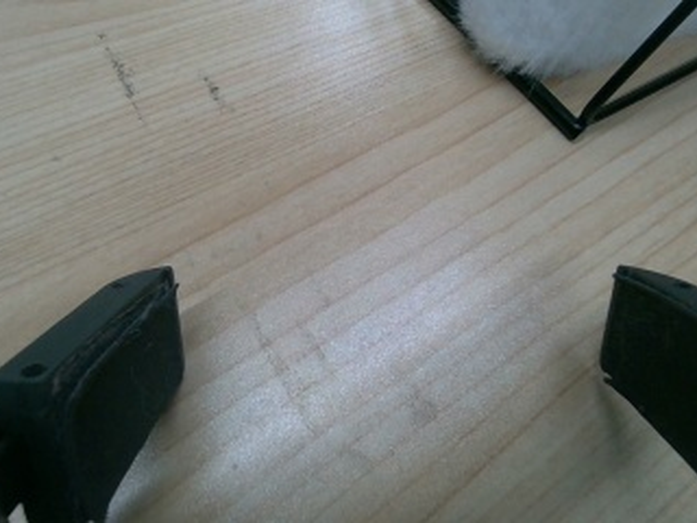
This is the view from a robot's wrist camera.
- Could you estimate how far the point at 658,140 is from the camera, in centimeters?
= 13.5
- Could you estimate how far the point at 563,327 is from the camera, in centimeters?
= 11.0
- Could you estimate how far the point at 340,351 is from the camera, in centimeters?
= 10.6
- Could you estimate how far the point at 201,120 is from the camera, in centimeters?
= 13.2
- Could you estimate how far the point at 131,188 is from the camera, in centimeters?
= 12.2
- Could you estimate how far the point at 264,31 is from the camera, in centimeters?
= 14.8
